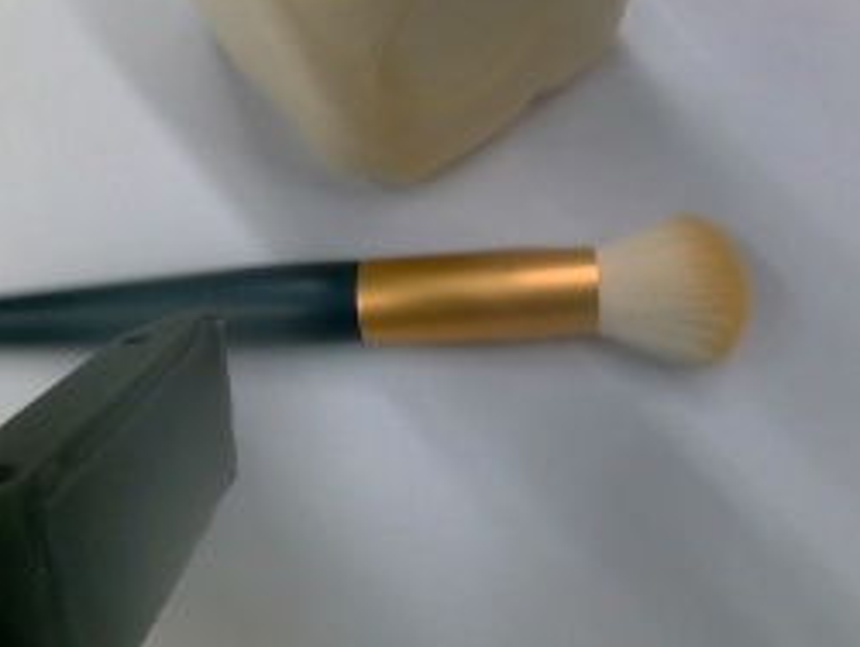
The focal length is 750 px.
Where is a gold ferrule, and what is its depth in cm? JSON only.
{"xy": [486, 297], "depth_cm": 14.2}
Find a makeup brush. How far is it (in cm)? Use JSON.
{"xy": [648, 290], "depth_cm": 13.8}
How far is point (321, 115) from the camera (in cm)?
13.6
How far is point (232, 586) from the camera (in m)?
0.14
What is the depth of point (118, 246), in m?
0.16
